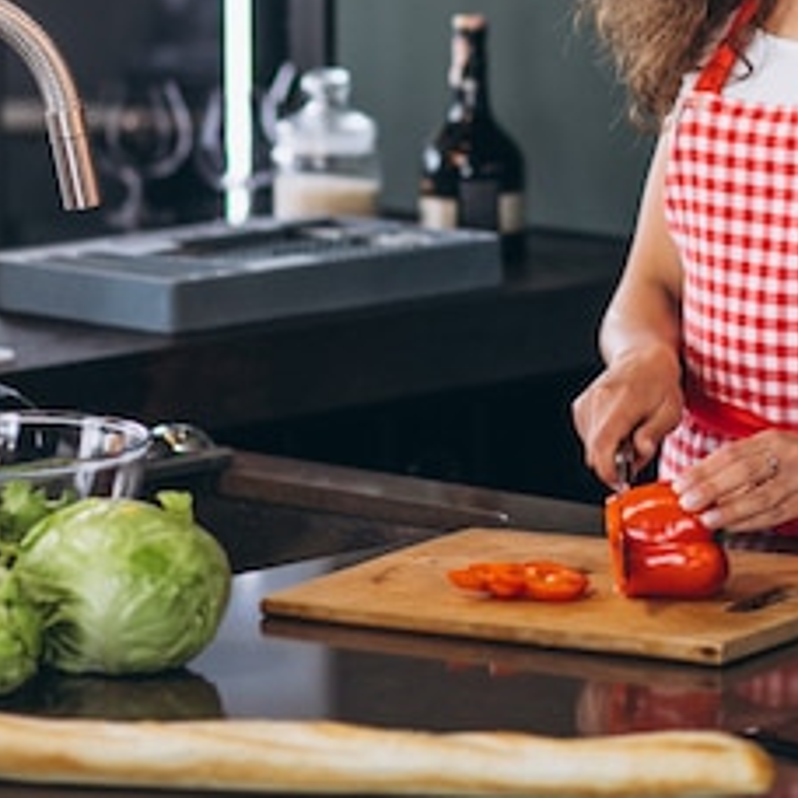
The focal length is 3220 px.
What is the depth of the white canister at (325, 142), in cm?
396.2
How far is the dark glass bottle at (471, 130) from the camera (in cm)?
378.1
